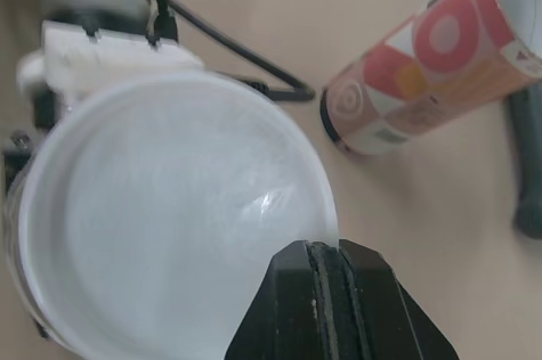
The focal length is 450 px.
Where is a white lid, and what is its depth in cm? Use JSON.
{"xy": [164, 195], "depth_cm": 10.9}
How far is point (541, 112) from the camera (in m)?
0.408
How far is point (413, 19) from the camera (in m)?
0.242
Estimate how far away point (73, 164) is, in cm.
10.0
